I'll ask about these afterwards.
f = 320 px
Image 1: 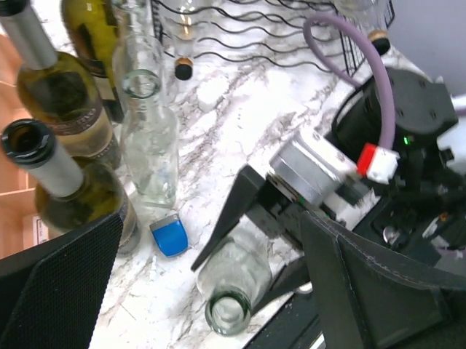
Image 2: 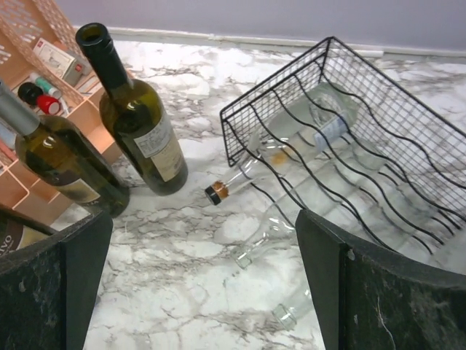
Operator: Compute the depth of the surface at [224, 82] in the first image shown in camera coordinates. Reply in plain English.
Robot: Estimated at 57.0 cm.
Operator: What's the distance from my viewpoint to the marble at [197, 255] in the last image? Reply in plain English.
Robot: The marble at [197, 255] in the last image sits about 47.3 cm away.
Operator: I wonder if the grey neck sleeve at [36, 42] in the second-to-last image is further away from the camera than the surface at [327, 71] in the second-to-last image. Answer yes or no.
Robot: No
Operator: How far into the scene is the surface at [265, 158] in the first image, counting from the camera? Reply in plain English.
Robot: About 52.6 cm.
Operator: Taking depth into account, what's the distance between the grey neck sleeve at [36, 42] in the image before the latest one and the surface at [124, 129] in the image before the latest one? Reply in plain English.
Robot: Around 9.7 cm.
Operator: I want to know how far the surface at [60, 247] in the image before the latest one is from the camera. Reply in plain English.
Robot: The surface at [60, 247] in the image before the latest one sits about 9.4 cm away.
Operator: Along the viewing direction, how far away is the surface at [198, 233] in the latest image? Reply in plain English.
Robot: About 48.8 cm.
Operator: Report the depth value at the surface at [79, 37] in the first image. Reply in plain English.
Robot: 35.1 cm, roughly.
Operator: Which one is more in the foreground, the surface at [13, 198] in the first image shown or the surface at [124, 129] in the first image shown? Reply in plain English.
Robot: The surface at [124, 129] in the first image shown, it seems.
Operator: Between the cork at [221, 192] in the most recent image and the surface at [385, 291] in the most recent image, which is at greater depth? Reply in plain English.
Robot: The cork at [221, 192] in the most recent image is further away.
